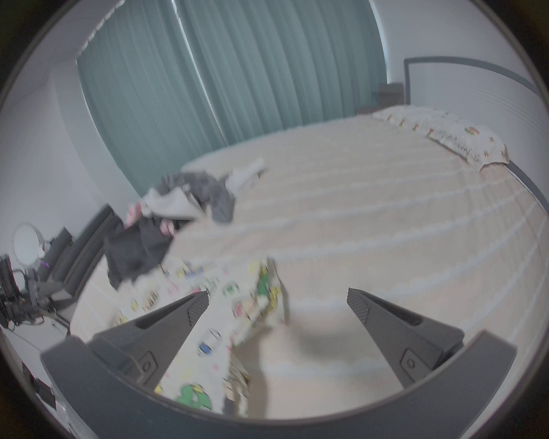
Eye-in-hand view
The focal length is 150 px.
The range from the camera to pixel 339,343 is 12 centimeters.
The z-distance from the camera to pixel 172,153 is 136 centimeters.
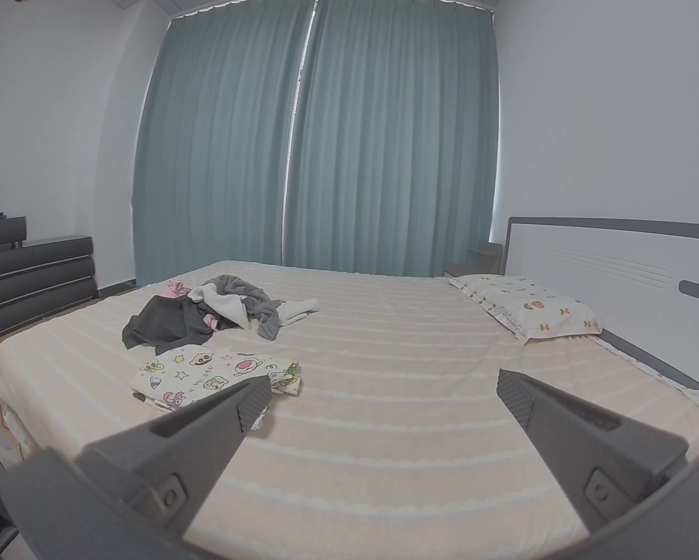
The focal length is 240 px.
The range from the camera to pixel 391,257 is 181 centimeters.
The z-distance from the camera to pixel 517,221 is 131 centimeters.
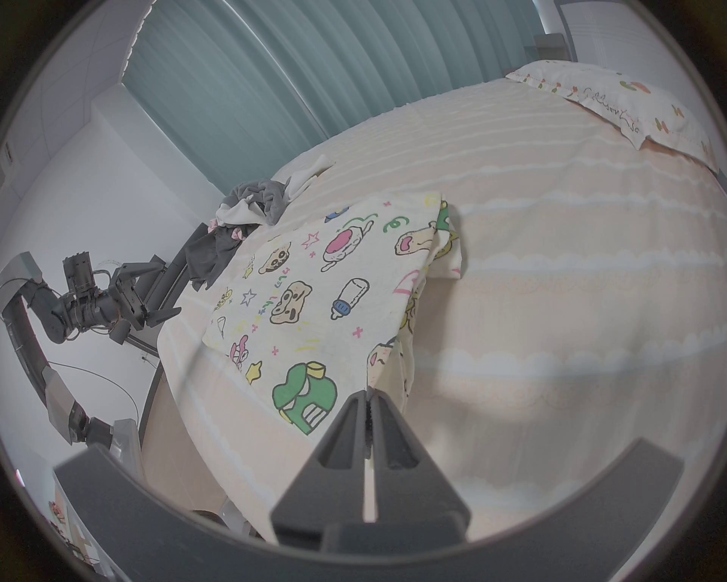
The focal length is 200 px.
The range from the camera to pixel 401,114 is 62 centimeters.
The z-distance from the camera to pixel 457,150 is 25 centimeters.
